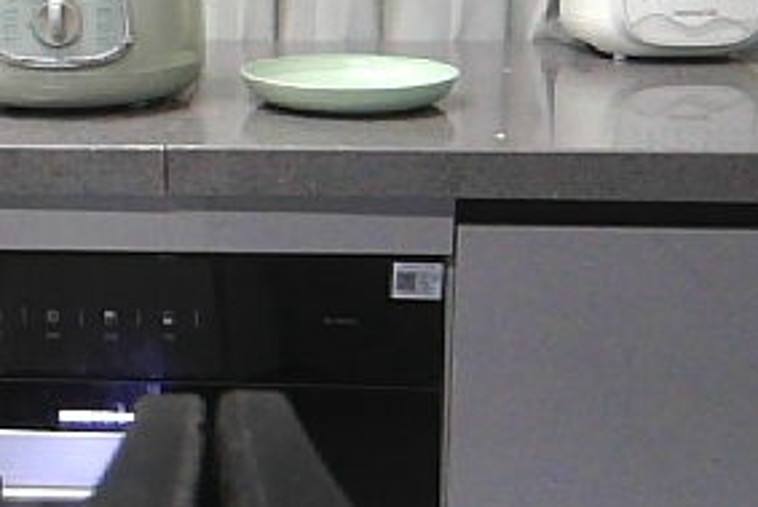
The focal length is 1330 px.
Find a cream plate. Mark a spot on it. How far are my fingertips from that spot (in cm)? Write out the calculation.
Where the fingertips would meet: at (215, 492), depth ≈ 12.0 cm
Cream plate: at (360, 92), depth ≈ 113.0 cm
Ahead = object depth - fingertip depth = 113.0 - 12.0 = 101.0 cm
Right of the fingertips ≈ 12.4 cm
Down from the fingertips ≈ -8.8 cm
Total distance = √(ahead² + right² + down²) = √(101.0² + 12.4² + (-8.8)²) = 102.1 cm
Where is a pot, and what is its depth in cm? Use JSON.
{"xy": [33, 33], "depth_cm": 112.0}
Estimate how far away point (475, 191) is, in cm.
103.7
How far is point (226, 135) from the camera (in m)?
1.09
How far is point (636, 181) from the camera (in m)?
1.03
